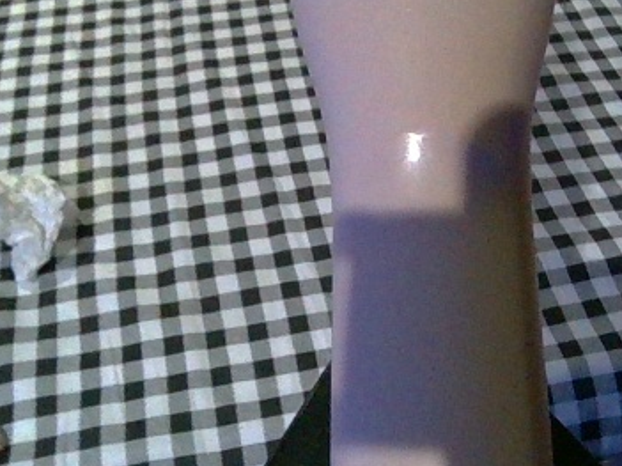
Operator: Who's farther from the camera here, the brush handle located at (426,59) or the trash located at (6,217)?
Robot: trash
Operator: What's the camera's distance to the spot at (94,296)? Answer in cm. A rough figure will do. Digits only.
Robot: 38
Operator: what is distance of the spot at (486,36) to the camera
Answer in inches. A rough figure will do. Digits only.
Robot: 3
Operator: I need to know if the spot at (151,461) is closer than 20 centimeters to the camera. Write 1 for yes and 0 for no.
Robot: 0
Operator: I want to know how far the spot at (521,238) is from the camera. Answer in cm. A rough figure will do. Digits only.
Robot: 7
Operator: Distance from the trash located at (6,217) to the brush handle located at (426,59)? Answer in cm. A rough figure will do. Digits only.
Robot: 35
